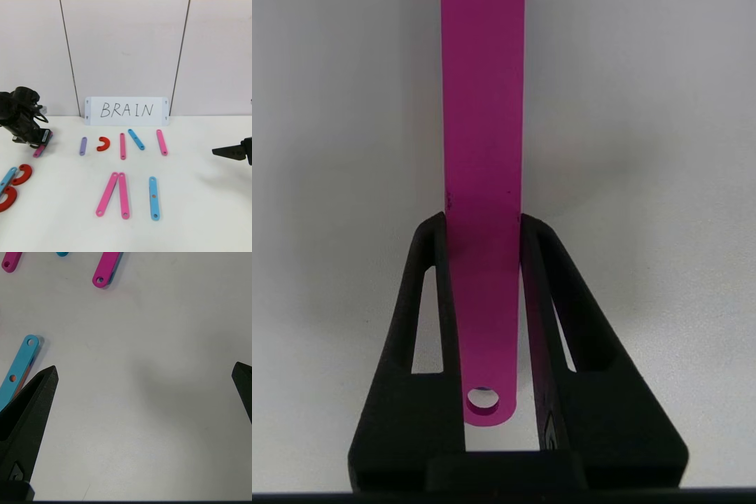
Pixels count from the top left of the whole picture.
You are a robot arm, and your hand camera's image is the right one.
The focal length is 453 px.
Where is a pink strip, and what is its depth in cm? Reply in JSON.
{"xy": [483, 140], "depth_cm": 10.6}
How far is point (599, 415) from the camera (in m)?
0.07
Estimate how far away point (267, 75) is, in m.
0.12
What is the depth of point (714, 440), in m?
0.15
